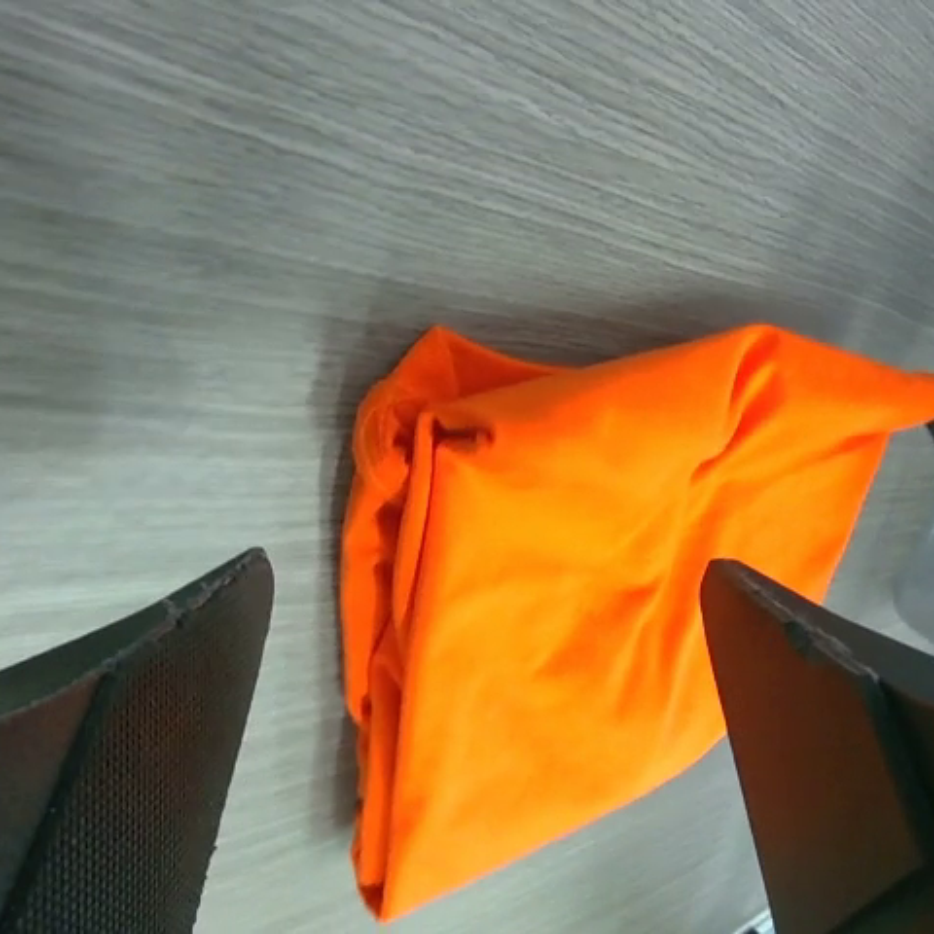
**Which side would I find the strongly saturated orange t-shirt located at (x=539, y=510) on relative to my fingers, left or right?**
Pretty sure it's right.

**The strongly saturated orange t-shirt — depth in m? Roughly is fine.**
Around 0.22 m.

